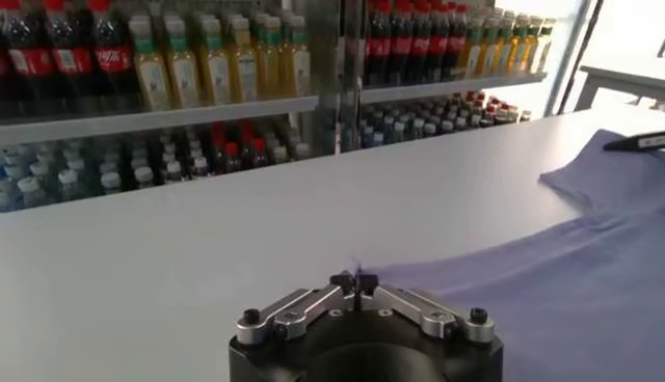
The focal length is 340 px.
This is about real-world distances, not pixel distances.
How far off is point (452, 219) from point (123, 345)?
0.289 metres

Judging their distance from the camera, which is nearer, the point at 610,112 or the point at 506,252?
the point at 506,252

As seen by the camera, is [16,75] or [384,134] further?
[384,134]

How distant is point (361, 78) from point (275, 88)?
23.0 centimetres

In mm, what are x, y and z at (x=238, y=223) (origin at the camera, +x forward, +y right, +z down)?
(320, -88, 25)

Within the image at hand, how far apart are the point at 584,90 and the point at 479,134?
0.955 m

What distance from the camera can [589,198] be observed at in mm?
383

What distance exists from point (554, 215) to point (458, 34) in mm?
903

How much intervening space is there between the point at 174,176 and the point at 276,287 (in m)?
0.729

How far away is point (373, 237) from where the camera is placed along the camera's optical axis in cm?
31.2

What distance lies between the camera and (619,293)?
263mm

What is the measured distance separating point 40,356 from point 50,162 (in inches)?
33.07

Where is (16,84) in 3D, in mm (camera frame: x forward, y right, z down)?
(675, -627, -222)

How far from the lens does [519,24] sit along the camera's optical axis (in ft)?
3.852

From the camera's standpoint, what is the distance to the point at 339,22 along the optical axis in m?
0.787

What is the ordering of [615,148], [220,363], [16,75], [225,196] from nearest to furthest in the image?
[220,363]
[225,196]
[615,148]
[16,75]

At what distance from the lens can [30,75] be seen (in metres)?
0.671

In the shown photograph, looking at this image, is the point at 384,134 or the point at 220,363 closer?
the point at 220,363

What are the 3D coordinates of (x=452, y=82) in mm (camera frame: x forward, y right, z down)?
(1112, 391, -372)

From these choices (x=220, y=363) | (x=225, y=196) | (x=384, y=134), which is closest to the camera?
(x=220, y=363)

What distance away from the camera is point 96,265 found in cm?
26.7

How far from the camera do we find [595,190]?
39.9 cm

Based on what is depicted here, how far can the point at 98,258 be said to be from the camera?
0.272 meters
